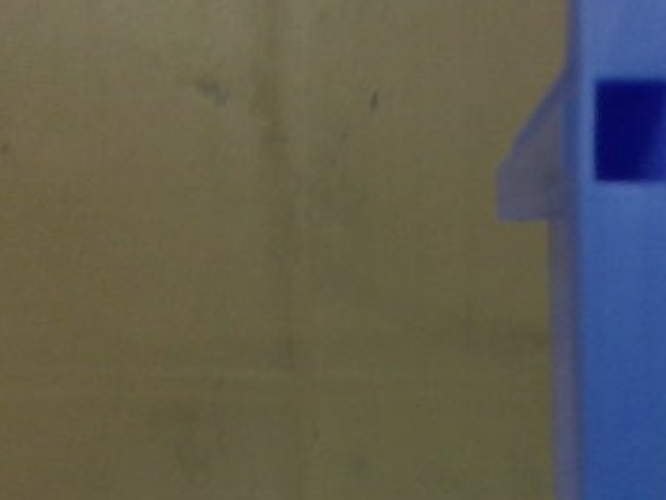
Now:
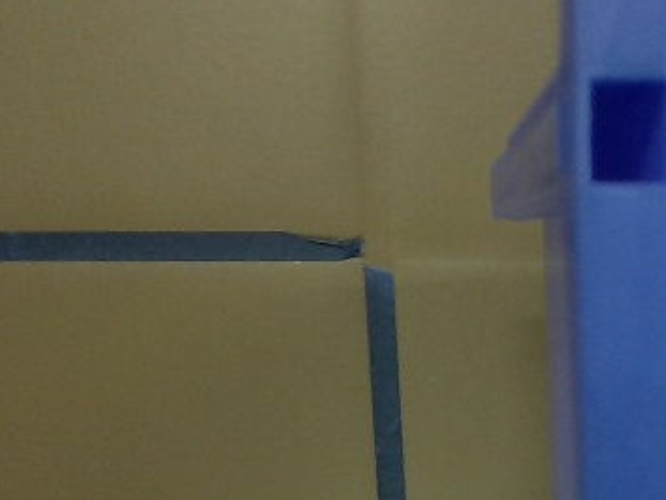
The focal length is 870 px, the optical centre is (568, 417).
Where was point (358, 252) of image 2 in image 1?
out of view
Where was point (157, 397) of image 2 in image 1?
out of view
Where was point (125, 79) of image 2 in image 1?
out of view
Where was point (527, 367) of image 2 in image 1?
out of view
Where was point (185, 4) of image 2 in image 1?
out of view
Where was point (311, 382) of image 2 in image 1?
out of view
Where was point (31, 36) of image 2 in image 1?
out of view
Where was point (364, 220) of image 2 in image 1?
out of view
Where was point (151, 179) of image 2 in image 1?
out of view
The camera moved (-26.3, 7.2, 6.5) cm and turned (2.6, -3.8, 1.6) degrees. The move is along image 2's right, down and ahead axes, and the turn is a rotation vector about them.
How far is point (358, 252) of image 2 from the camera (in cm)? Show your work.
Match in image 1: out of view, so can't triangulate
Estimated depth: about 30.0 cm
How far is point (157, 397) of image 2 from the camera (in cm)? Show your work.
Match in image 1: out of view, so can't triangulate
Estimated depth: about 30.7 cm
